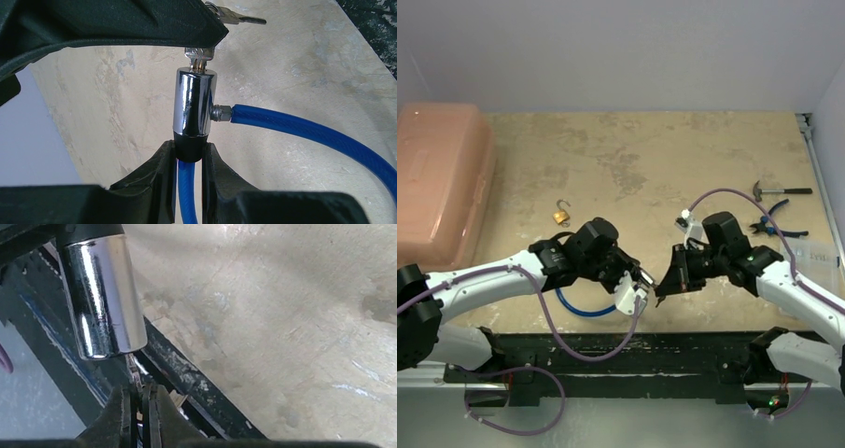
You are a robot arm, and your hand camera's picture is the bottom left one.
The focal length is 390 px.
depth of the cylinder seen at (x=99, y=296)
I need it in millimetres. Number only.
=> 122
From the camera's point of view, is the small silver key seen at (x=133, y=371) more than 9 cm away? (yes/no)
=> Yes
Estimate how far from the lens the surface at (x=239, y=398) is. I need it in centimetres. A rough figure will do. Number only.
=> 25
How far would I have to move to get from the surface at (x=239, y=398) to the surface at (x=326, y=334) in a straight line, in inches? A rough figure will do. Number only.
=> 3
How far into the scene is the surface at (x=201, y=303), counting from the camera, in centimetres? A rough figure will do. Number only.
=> 25
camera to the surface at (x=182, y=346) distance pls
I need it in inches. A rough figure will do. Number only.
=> 11
